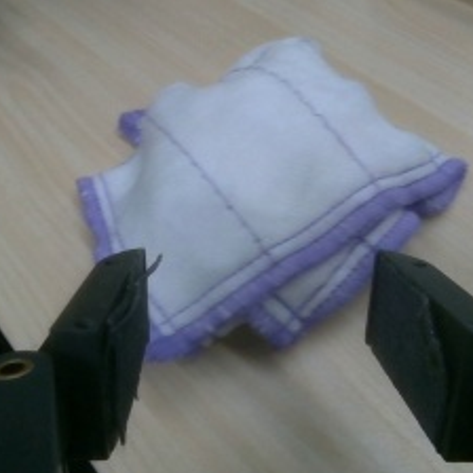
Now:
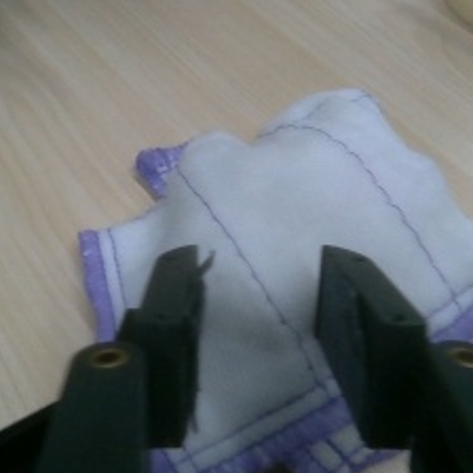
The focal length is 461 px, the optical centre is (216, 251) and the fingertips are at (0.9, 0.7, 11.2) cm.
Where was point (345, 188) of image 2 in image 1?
[276, 106]
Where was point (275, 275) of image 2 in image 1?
[221, 174]
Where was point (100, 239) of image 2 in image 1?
[94, 182]
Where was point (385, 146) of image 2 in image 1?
[313, 73]
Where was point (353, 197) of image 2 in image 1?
[282, 111]
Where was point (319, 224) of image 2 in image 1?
[256, 134]
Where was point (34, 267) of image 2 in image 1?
[43, 211]
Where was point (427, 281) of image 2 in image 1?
[347, 169]
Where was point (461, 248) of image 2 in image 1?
[381, 144]
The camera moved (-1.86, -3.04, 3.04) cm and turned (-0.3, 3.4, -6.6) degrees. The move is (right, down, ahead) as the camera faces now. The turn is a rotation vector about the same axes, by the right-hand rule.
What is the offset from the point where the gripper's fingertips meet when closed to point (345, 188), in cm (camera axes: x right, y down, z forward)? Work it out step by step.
Match in image 1: (276, 106)
Lens distortion: small
Corrected for the turn = (276, 106) rotated by (0.3, -3.4, 6.6) degrees = (265, 111)
Shift in x = 265 − 345 = -80 px
Pixels from centre = 265 − 216 = 49 px
Depth = (focal length × move right − pixels from centre × move ahead) ÷ shift = (461 × (-1.86) − 49 × 3.04) ÷ (-80) = (-857.46 − 148.96) ÷ (-80) = -1006.42 ÷ (-80) = 12.6 cm
Right of the camera = (x − centre x) × depth ÷ focal length = (345 − 216) × 12.6 ÷ 461 = 3.5 cm
Down from the camera = (y − centre y) × depth ÷ focal length = (188 − 251) × 12.6 ÷ 461 = -1.7 cm
From the fingertips = (right, down, depth) − fingertips = (3.5, -1.7, 12.6) − (0.9, 0.7, 11.2) = (2.6, -2.4, 1.4) cm
Is that point where the fingertips would close? no
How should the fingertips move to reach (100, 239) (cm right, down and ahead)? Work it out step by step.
Match in image 1: (94, 182)
Lens distortion: small
Corrected for the turn = (94, 182) rotated by (0.3, -3.4, 6.6) degrees = (73, 163)
Shift in y = 163 − 239 = -76 px
Pixels from centre = 163 − 251 = -88 px
Depth = (focal length × move down − pixels from centre × move ahead) ÷ shift = (461 × (-3.04) − (-88) × 3.04) ÷ (-76) = (-1401.44 − (-267.52)) ÷ (-76) = -1133.92 ÷ (-76) = 14.9 cm
Right of the camera = (x − centre x) × depth ÷ focal length = (100 − 216) × 14.9 ÷ 461 = -3.7 cm
Down from the camera = (y − centre y) × depth ÷ focal length = (239 − 251) × 14.9 ÷ 461 = -0.4 cm
From the fingertips = (right, down, depth) − fingertips = (-3.7, -0.4, 14.9) − (0.9, 0.7, 11.2) = (-4.6, -1.1, 3.7) cm
Is that point where the fingertips would close? no
